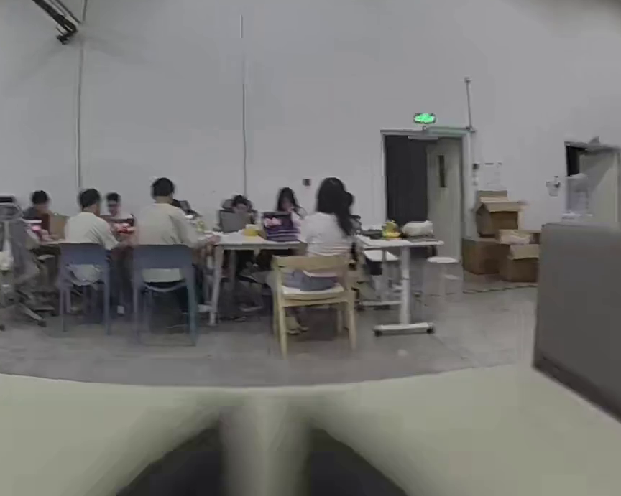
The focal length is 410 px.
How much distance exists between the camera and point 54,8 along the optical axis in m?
4.117

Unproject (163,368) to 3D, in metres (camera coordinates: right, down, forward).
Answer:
(-0.940, 0.800, 2.479)

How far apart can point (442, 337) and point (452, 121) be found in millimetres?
4179

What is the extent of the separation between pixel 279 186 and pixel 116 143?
2487 mm

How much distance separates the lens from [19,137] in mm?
5112

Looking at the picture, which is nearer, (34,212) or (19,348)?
(19,348)

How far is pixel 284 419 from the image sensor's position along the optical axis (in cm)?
104.0

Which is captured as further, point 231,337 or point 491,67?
point 491,67

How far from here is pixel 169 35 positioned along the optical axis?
5288mm

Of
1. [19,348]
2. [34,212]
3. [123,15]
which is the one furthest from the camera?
[123,15]

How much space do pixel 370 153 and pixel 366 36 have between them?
1.846 metres

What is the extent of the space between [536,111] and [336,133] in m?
3.706

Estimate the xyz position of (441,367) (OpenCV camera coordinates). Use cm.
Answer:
(84.9, 76.6, 249.7)

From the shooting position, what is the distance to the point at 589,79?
6.378 metres

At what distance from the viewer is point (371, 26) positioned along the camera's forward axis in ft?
18.705

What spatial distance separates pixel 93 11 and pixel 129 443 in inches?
258.46

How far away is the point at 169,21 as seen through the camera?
5.259 metres

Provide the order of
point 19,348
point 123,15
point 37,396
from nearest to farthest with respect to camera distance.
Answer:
point 37,396 < point 19,348 < point 123,15

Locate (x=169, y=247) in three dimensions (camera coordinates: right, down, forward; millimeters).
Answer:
(-1023, 1, 2868)

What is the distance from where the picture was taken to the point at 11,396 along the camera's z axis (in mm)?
997

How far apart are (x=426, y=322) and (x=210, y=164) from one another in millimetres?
3718

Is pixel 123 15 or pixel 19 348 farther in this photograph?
pixel 123 15

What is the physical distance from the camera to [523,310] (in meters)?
3.682
